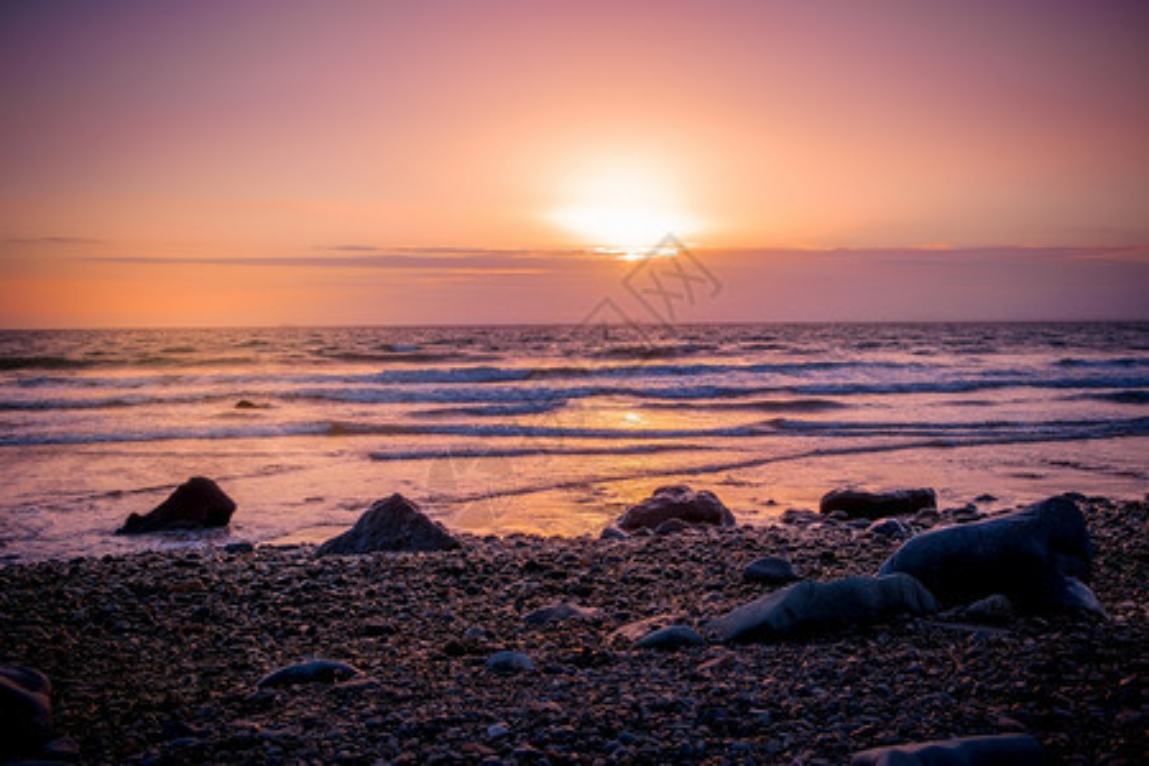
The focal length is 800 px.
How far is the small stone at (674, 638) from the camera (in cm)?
446.3
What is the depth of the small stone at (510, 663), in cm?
421.9
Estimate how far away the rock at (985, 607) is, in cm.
455.5
